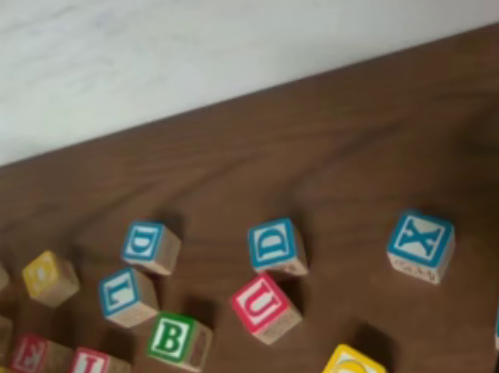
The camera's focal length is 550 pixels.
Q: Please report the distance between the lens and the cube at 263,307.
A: around 35 cm
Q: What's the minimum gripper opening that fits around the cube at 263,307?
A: around 3 cm
